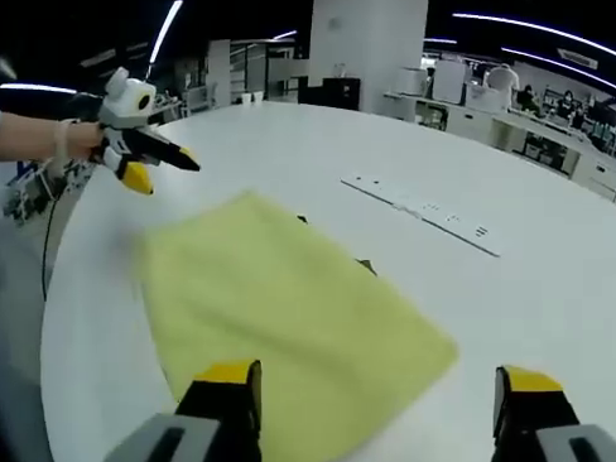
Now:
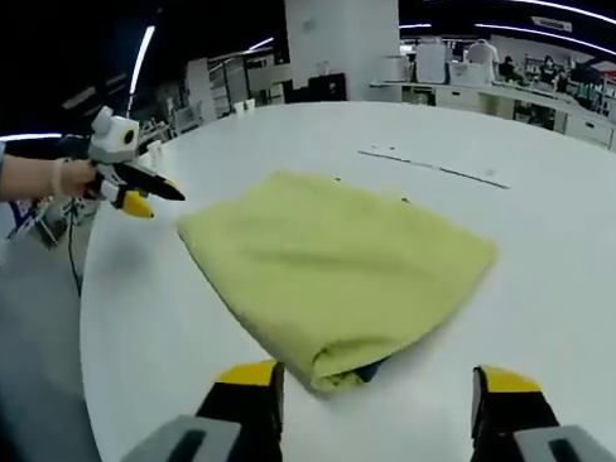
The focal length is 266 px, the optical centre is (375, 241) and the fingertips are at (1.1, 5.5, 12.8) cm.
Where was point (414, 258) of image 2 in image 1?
[353, 353]
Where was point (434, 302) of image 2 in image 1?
[369, 412]
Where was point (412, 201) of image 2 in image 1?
[374, 265]
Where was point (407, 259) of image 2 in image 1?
[344, 353]
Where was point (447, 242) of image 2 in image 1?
[399, 335]
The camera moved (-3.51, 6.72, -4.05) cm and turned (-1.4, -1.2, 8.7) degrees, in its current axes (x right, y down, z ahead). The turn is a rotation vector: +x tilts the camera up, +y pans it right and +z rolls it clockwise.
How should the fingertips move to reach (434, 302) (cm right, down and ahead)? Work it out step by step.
Match in image 1: (369, 412)
Lens distortion: too large to triangulate
Depth ≈ 19.3 cm
Right of the camera ≈ 4.5 cm
Down from the camera ≈ 4.5 cm
Offset = (right, down, depth) − fingertips = (4.5, 4.5, 19.3) − (1.1, 5.5, 12.8) = (3.4, -1.0, 6.5) cm
Between the fingers? no
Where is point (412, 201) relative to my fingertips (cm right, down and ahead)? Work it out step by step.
Match in image 1: (374, 265)
Lens distortion: small
Corrected for the turn = (374, 265) rotated by (1.4, 1.2, -8.7) degrees = (383, 258)
Disparity in y = 258 − 201 = 57 px
Pixels from centre = 258 − 241 = 17 px
Depth = (focal length × move down − pixels from centre × move ahead) ÷ disparity = (266 × 6.72 − 17 × (-4.05)) ÷ 57 = (1787.52 − (-68.85)) ÷ 57 = 1856.37 ÷ 57 = 32.6 cm
Right of the camera ≈ 4.5 cm
Down from the camera ≈ -5.1 cm
Offset = (right, down, depth) − fingertips = (4.5, -5.1, 32.6) − (1.1, 5.5, 12.8) = (3.4, -10.6, 19.8) cm
Between the fingers? no
